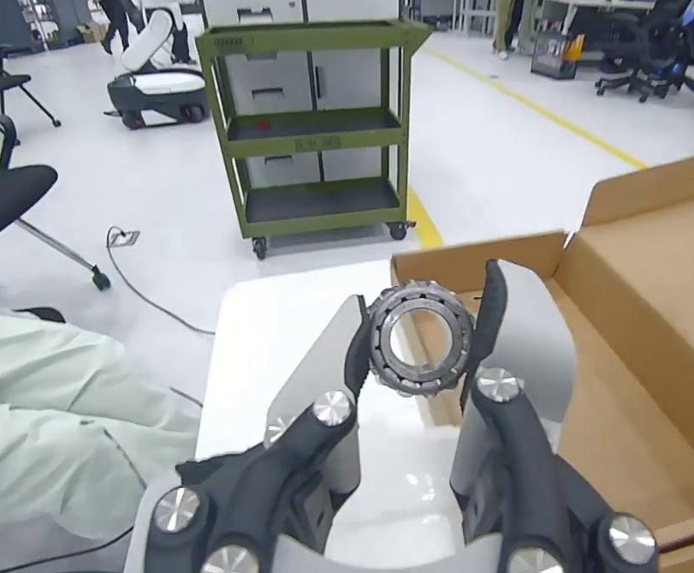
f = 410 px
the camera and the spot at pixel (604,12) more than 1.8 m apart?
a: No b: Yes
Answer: b
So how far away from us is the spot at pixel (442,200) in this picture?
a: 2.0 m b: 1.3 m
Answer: a
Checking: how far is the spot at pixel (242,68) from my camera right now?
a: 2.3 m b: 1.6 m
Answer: b
